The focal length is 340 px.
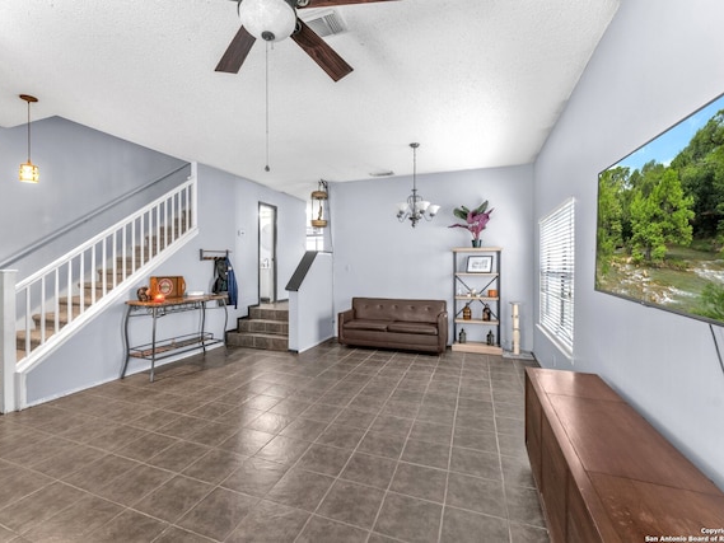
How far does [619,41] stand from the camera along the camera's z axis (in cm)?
219

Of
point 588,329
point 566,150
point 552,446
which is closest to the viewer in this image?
point 552,446

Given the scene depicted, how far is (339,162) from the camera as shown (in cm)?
545

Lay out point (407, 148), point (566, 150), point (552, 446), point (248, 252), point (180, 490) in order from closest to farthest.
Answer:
point (552, 446) < point (180, 490) < point (566, 150) < point (407, 148) < point (248, 252)

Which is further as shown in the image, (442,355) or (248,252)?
(248,252)

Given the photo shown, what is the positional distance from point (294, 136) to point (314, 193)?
216 cm

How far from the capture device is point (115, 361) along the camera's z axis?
4.12 meters

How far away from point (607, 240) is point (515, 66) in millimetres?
1707

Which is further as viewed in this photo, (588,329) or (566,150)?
(566,150)

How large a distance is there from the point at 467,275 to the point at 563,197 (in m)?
2.45

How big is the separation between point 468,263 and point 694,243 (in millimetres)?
4726

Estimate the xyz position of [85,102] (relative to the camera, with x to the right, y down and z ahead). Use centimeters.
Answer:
(-282, -172, 333)

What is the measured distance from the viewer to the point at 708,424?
1.29 meters

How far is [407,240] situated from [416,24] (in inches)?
163

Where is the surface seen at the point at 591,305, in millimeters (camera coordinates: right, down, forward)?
(1734, 262, 2658)

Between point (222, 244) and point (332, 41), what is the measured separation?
14.1 feet

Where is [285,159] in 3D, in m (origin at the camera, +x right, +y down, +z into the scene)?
(-1.22, -1.77, 5.30)

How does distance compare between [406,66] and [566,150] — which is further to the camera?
[566,150]

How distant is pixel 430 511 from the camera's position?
6.50ft

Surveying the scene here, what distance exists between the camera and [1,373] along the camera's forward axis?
3093mm

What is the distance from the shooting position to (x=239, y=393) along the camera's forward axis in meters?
3.72

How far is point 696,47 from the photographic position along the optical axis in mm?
1401

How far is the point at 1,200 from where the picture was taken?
382cm
